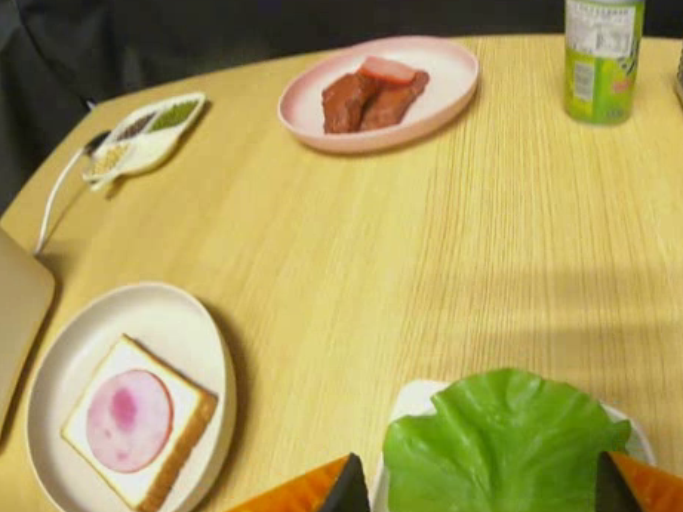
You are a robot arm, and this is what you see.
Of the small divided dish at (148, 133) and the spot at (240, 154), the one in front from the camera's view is the spot at (240, 154).
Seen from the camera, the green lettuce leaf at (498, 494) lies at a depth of 0.142 m.
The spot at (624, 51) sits 0.281 m from the camera.
